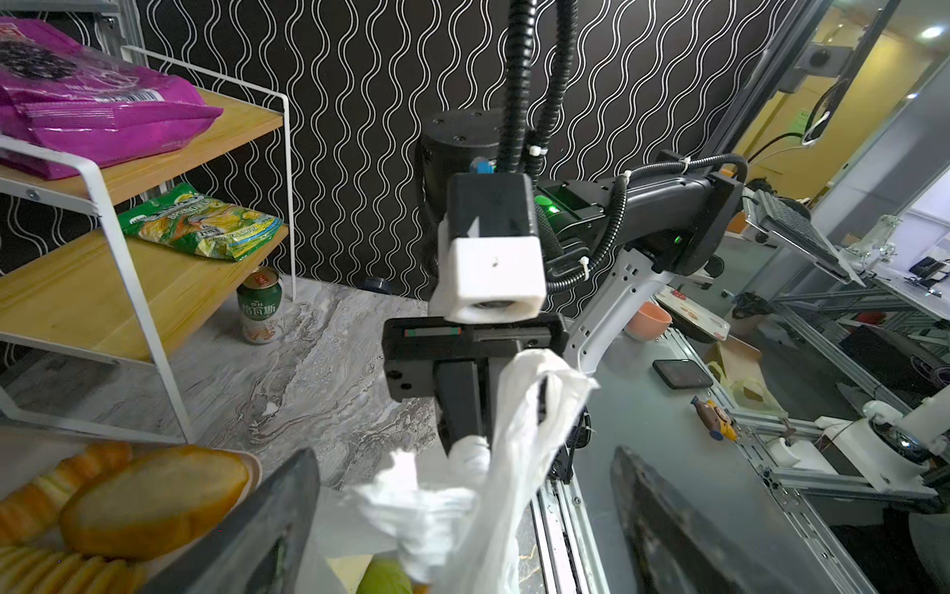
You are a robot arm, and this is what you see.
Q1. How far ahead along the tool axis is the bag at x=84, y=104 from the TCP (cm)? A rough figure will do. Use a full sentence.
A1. In the gripper's forward direction, the gap from the tips to the bag at x=84, y=104 measures 20 cm.

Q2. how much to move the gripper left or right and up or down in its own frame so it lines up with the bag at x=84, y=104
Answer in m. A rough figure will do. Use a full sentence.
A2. Aligning the claw with the bag at x=84, y=104 in the gripper's frame takes 0.27 m left and 0.08 m up.

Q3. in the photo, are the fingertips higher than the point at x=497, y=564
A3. Yes.

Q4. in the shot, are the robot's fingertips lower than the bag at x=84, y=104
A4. Yes.

